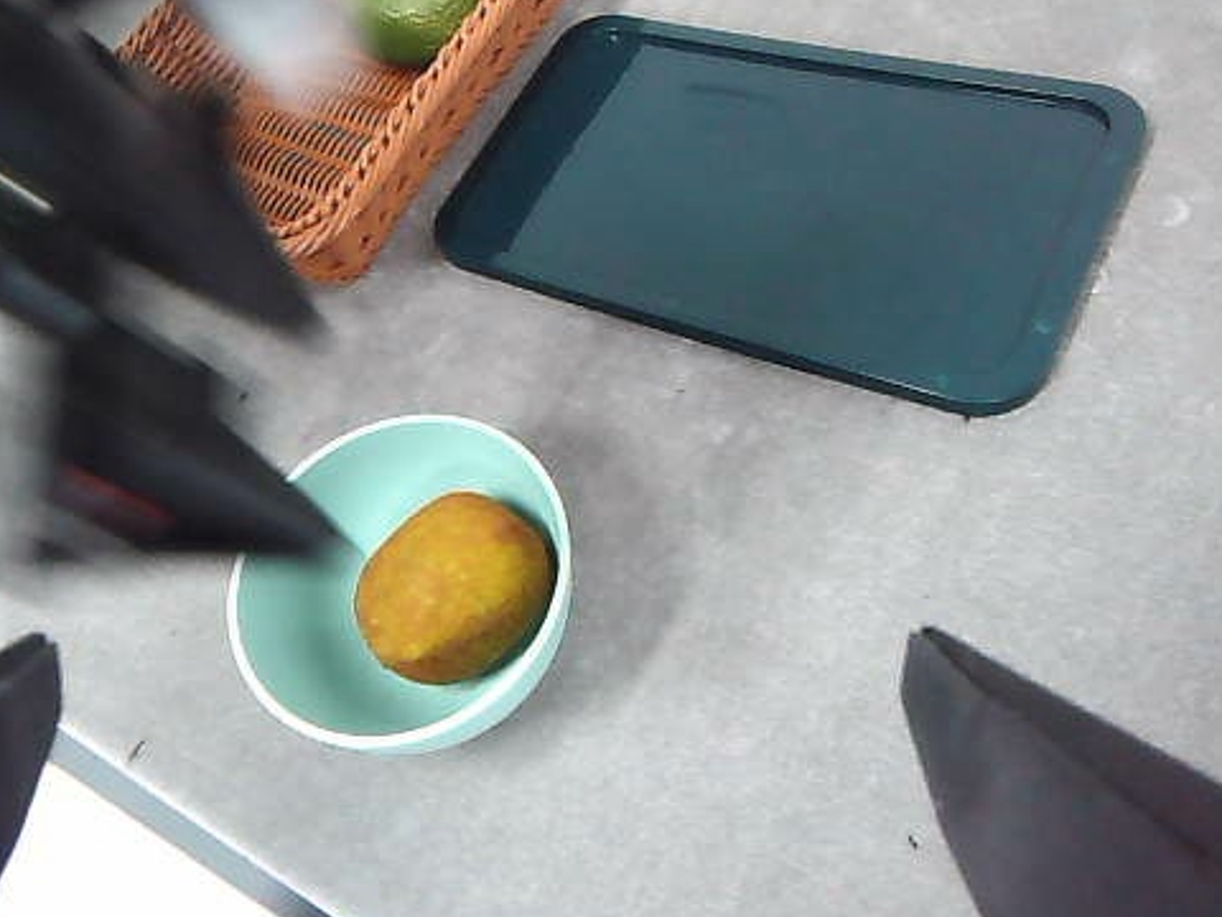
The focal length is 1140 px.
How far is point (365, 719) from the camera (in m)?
0.386
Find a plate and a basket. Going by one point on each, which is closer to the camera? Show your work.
Plate: at (798, 207), depth ≈ 48.1 cm
Basket: at (370, 67), depth ≈ 60.8 cm
Comparison: 48.1 < 60.8
Answer: plate
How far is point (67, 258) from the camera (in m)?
0.241
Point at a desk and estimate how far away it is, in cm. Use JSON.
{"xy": [869, 625], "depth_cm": 38.2}
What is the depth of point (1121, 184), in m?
0.440
